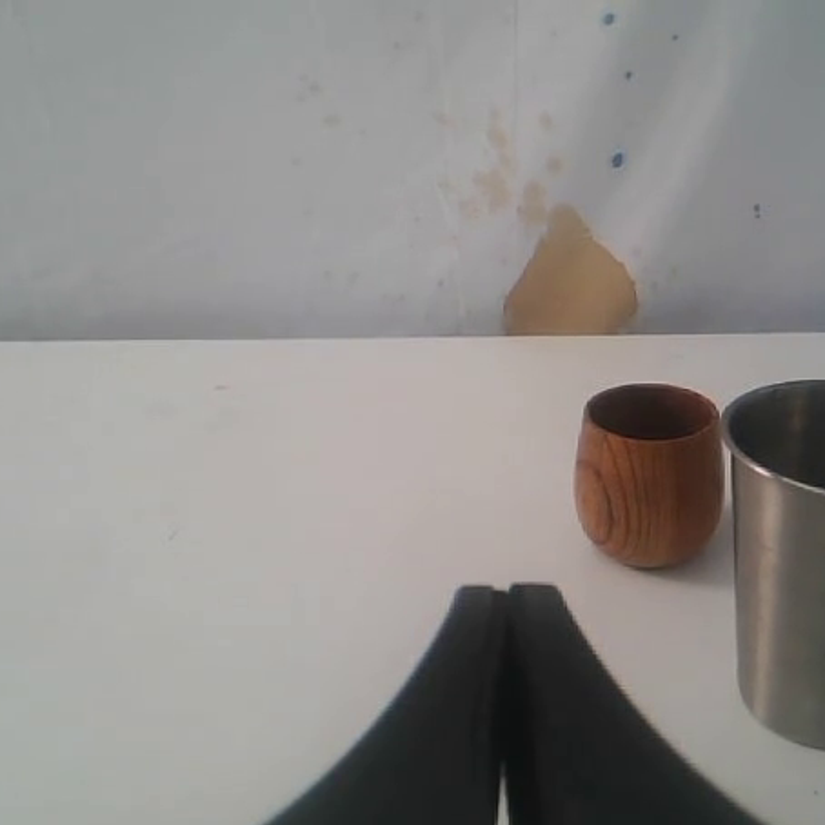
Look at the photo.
> Where is the brown cup left-right relative to the gripper fingers, and how far, in inches? Roughly is fine. Say it as you would aloud.
right three inches
> Along the tool's pointing axis, how far past the tip is the brown cup, in inches? Roughly is fine. Say it as you would aloud.
eleven inches
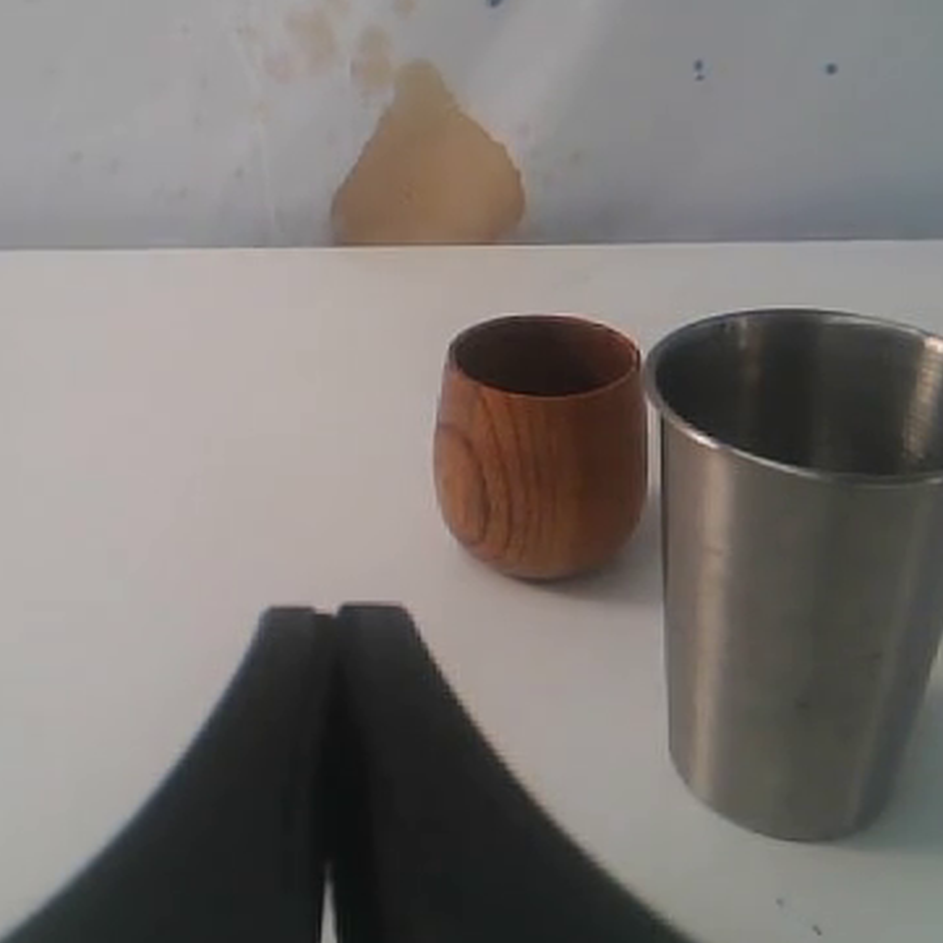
> Where is the brown cup left-right relative to the gripper fingers, and how far, in inches? Roughly is fine. Say it as you would aloud.
right three inches
> Along the tool's pointing axis, how far past the tip is the brown cup, in inches? Roughly is fine. Say it as you would aloud.
eleven inches
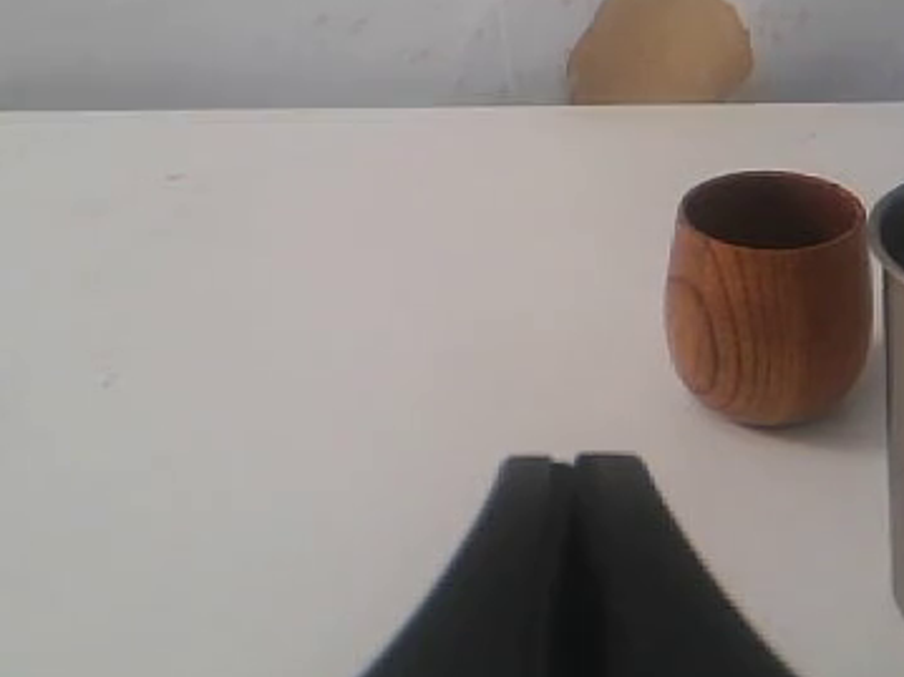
> Where is the brown cup left-right relative to the gripper fingers, and how far, in inches? Roughly is fine. Say it as you would aloud.
right three inches
> Along the tool's pointing axis, how far past the tip is the brown cup, in inches? Roughly is fine. Say it as you would aloud.
eleven inches
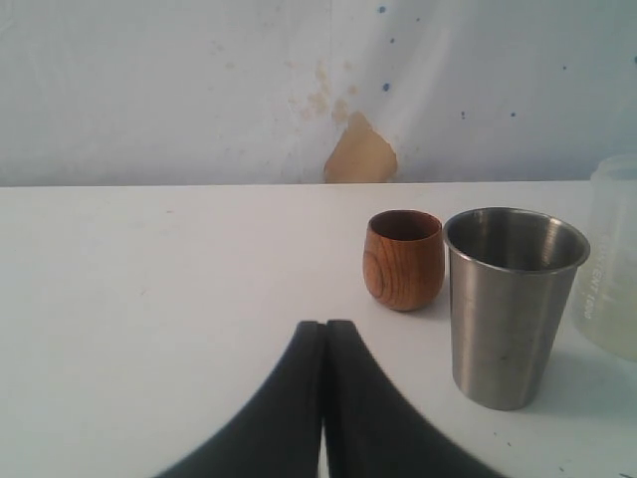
> Where is the brown cup left-right relative to the gripper fingers, and how far, in inches? Roughly is fine. Say it as you would aloud.
right three inches
> Along the tool's pointing axis, how far past the tip is the brown cup, in inches? Roughly is fine. Say it as you would aloud.
eleven inches
